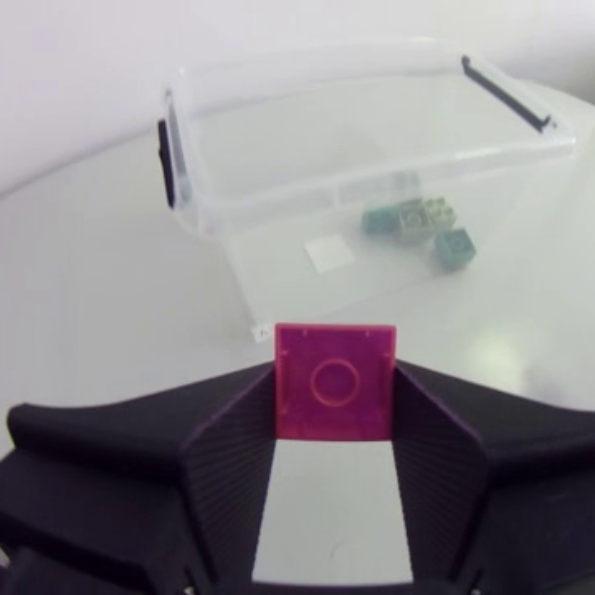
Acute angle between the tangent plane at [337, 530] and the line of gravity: 90 deg
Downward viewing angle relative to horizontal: 58 deg
